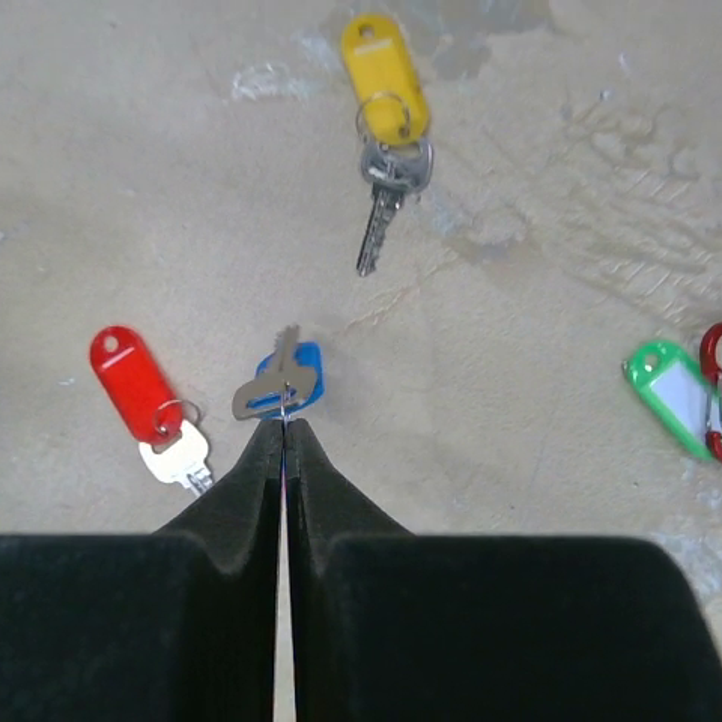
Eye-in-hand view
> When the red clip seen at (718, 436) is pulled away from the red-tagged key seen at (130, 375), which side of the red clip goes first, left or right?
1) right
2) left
1
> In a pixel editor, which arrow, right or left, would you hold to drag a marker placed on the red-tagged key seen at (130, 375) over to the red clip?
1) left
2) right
2
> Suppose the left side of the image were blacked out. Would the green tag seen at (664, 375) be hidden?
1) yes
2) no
2
